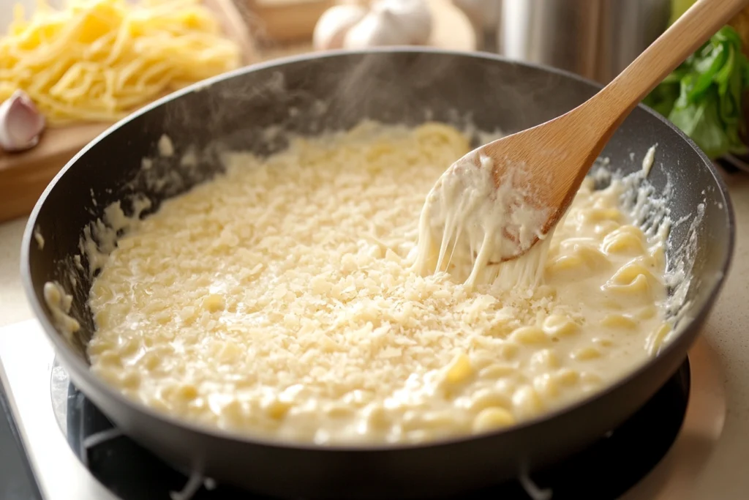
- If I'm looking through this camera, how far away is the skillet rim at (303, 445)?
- 42.2 cm.
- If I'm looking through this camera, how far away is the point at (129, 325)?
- 55.4 cm.
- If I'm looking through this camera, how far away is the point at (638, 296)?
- 55.4 cm.
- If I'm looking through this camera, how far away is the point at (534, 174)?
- 55.2 cm.
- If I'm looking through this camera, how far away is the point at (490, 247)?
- 55.9 cm.
